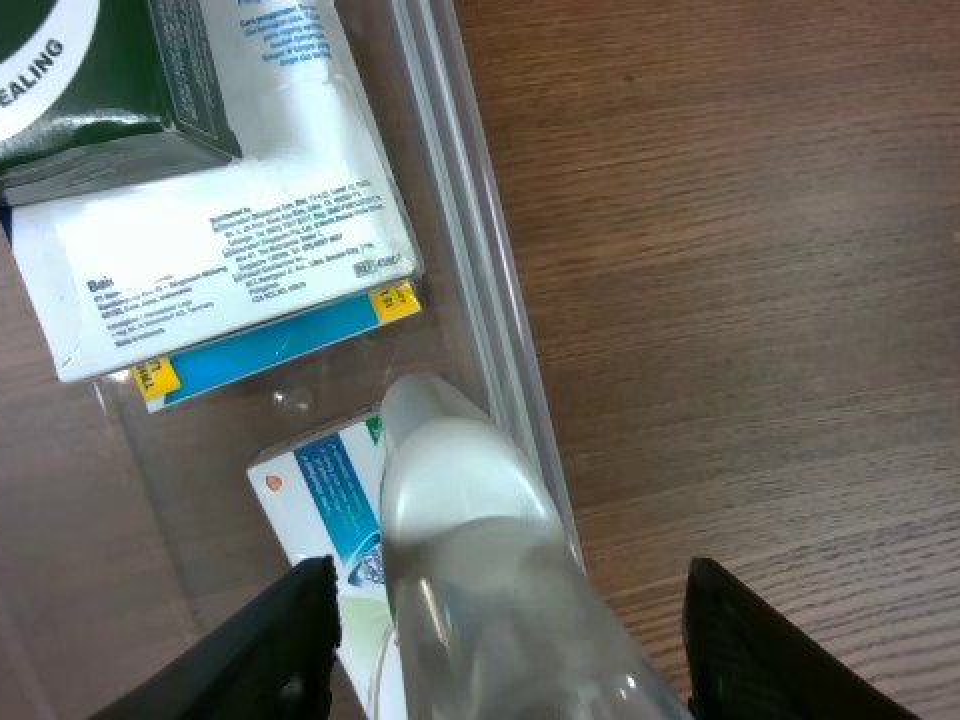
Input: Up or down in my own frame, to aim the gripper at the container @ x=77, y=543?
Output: Down
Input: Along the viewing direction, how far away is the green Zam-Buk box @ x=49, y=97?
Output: 105mm
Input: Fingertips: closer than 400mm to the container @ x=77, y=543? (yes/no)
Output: Yes
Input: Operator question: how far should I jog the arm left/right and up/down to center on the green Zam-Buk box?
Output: Left 76mm and up 65mm
